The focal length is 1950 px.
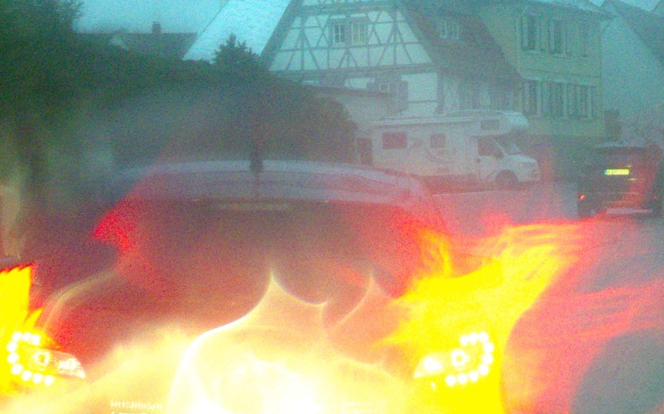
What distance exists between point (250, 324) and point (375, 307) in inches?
14.2

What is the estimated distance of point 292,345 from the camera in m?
5.56

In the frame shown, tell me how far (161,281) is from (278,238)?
0.36 m

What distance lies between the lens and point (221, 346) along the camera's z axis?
5.54 meters

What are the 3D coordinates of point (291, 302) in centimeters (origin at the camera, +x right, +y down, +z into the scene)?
(-12, 27, 557)

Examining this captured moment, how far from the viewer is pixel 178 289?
5.51 meters

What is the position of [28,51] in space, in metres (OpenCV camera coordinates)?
(-4.61, -2.35, 29.52)

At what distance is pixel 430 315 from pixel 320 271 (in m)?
0.34

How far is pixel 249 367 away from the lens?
554 centimetres

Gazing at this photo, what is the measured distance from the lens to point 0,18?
29604 mm

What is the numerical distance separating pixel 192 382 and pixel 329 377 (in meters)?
0.39

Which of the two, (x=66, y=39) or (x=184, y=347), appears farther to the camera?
(x=66, y=39)

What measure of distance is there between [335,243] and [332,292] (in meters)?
0.15

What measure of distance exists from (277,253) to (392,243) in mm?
339

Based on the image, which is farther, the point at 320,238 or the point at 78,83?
the point at 78,83

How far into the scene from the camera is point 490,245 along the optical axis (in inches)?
224

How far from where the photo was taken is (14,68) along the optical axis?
29.4 metres

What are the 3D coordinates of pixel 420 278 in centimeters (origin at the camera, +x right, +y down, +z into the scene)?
(25, 20, 557)

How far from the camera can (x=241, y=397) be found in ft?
18.2

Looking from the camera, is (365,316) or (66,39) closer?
(365,316)

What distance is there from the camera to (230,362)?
554 centimetres
